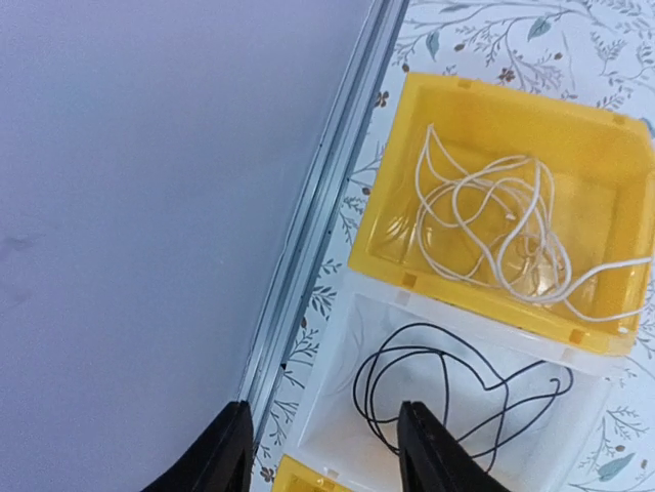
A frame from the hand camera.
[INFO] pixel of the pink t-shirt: No pink t-shirt in this image.
[INFO] remaining stroke from the fingertips to the white bin near (338,338) (mm): 79
